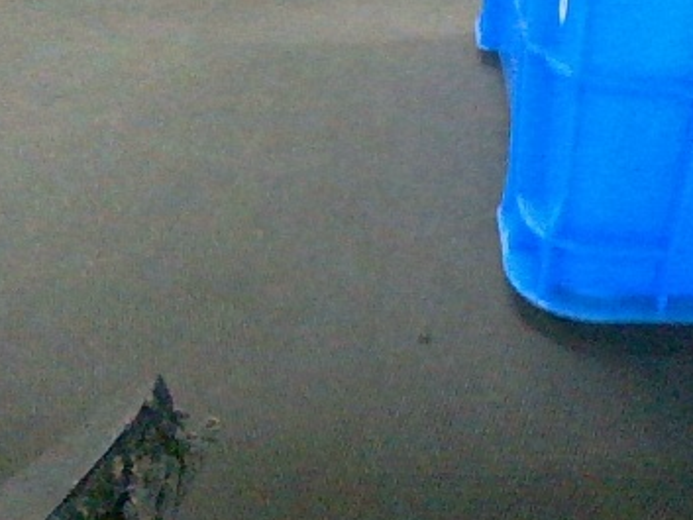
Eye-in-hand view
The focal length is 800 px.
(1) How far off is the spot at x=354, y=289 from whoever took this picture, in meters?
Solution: The spot at x=354, y=289 sits about 0.301 meters away.
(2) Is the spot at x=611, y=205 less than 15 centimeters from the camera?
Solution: no
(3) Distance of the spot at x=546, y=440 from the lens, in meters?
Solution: Approximately 0.239 meters.
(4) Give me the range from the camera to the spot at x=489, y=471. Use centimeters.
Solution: It's roughly 23.5 centimeters from the lens.
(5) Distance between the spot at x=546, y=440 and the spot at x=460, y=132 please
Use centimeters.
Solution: ~21.4 centimeters
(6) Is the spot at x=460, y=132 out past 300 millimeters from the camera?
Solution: yes
